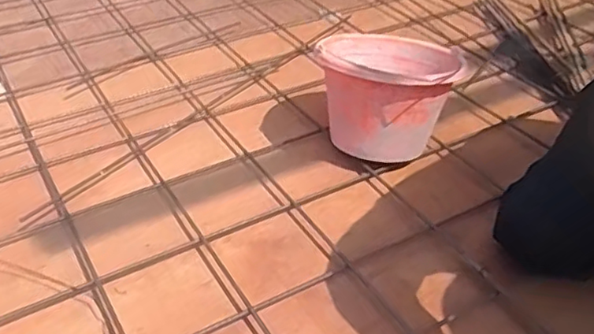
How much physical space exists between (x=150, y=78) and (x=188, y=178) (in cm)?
36.6

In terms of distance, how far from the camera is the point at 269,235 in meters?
0.907

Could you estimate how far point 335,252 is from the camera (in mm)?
875

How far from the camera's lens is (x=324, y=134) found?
1.104 meters

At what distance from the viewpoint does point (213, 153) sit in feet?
3.487

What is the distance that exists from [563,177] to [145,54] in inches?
36.89

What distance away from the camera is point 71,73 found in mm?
1312

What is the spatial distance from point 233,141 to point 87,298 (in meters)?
0.397

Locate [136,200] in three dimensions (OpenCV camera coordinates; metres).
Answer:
(-0.258, 0.054, 0.973)

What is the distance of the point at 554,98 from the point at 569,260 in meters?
0.516

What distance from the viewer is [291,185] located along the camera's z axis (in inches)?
39.44

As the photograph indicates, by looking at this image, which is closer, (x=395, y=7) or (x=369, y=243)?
(x=369, y=243)

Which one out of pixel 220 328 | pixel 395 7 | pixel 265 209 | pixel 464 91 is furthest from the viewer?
pixel 395 7

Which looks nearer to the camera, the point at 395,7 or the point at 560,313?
the point at 560,313

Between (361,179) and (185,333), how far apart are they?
39.4 centimetres

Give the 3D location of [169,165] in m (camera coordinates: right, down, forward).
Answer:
(-0.220, -0.003, 1.047)

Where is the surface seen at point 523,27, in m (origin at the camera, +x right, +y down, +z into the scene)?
(0.572, -0.353, 1.529)

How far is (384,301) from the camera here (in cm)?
80.4

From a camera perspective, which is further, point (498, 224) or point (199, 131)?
point (199, 131)

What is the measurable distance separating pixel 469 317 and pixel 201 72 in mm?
801

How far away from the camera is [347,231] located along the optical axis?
92.1 cm

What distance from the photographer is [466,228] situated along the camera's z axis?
2.956 feet

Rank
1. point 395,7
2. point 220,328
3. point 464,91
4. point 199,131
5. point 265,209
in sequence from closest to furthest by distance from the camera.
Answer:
1. point 220,328
2. point 265,209
3. point 199,131
4. point 464,91
5. point 395,7
